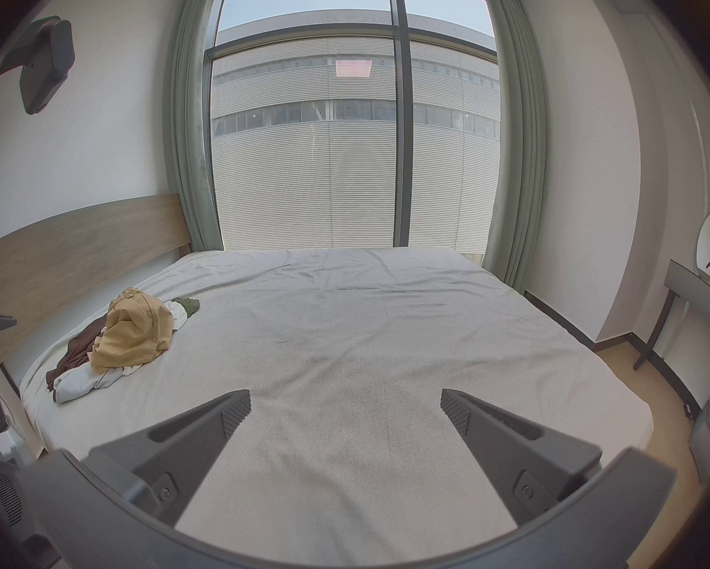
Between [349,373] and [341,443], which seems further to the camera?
[349,373]

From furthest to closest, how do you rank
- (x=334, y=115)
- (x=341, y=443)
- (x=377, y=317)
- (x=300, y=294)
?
(x=334, y=115) → (x=300, y=294) → (x=377, y=317) → (x=341, y=443)

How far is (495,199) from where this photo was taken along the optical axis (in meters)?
1.262

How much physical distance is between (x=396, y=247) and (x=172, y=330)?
128.4 cm

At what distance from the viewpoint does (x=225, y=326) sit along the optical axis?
0.547 m

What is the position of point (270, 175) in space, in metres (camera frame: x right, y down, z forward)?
(-0.610, -0.797, 1.330)

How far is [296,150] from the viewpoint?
127.7cm

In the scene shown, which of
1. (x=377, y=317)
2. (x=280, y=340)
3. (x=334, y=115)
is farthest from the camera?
(x=334, y=115)

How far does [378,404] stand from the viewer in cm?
33.7

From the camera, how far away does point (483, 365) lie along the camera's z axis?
408 mm

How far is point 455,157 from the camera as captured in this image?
4.033 feet

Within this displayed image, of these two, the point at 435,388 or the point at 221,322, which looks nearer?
the point at 435,388

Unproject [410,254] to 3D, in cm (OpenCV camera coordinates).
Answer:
(33.8, -18.0, 122.7)

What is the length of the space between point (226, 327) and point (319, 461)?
468 mm

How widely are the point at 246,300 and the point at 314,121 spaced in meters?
1.312

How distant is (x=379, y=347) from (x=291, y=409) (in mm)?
245

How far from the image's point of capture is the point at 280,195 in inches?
54.79

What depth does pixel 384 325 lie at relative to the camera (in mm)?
570

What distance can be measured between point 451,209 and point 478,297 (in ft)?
2.949

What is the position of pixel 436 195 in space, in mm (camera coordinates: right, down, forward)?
(574, -622, 1333)

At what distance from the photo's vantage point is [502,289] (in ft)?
2.617

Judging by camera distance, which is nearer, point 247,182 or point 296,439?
point 296,439

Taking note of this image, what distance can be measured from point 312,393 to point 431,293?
57.0cm
